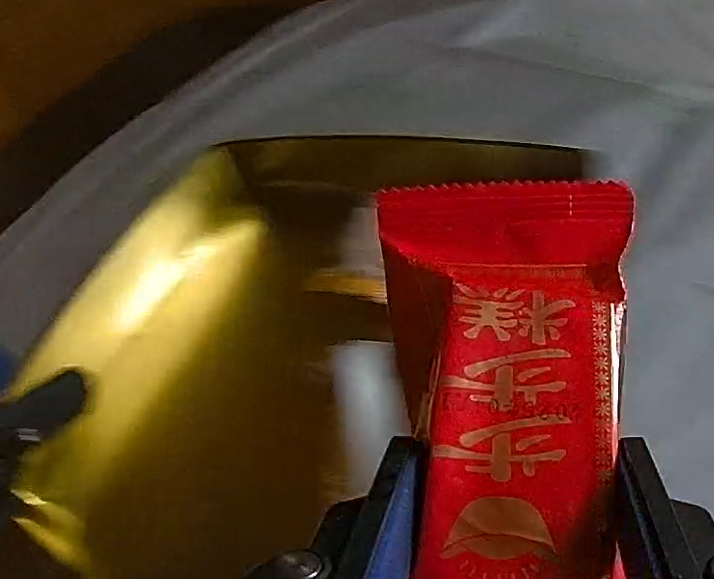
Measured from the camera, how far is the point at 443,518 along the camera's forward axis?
10.4cm

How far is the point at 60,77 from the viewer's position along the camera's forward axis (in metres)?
0.860

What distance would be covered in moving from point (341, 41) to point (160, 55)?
41.1 centimetres

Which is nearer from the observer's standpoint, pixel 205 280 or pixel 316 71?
pixel 205 280

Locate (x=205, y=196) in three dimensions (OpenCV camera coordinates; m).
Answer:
(-0.109, -0.064, 0.408)

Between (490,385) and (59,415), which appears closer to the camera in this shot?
(490,385)

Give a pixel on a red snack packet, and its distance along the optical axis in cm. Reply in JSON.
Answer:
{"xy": [511, 394], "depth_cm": 11.3}

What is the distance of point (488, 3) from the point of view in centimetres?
52.1

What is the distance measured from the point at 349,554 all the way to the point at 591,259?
0.273ft

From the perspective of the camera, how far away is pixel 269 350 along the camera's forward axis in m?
0.320

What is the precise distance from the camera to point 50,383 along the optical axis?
20.5 cm

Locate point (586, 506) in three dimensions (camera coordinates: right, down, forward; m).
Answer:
(0.041, 0.040, 0.098)

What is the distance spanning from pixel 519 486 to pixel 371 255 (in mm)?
194

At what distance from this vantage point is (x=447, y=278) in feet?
0.433

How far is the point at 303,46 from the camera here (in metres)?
0.608

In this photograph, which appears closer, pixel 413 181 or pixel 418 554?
pixel 418 554

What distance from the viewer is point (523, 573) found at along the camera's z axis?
0.095m

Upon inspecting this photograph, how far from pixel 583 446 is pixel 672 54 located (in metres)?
0.491
